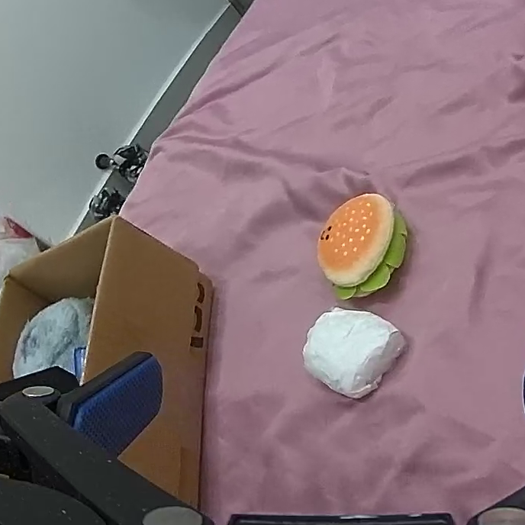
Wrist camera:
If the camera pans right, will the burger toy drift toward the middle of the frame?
yes
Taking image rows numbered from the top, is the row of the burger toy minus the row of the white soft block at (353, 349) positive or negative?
negative
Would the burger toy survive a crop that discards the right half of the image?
no
